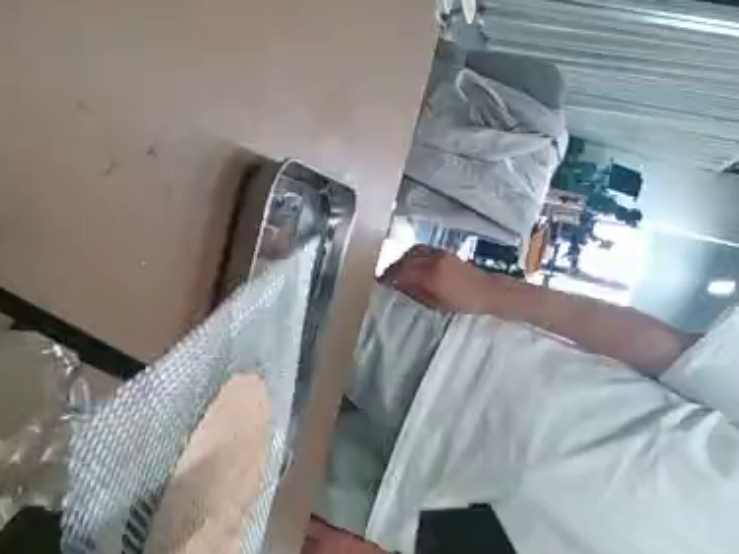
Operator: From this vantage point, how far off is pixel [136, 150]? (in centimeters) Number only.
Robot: 34.8
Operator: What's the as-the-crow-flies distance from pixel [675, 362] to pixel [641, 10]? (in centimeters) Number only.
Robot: 42.6
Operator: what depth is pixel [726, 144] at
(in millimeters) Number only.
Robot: 5159
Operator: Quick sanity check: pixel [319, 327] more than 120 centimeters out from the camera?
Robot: Nope.
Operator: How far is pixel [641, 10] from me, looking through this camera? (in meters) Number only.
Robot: 0.833
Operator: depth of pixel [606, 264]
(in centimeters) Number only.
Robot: 587.3
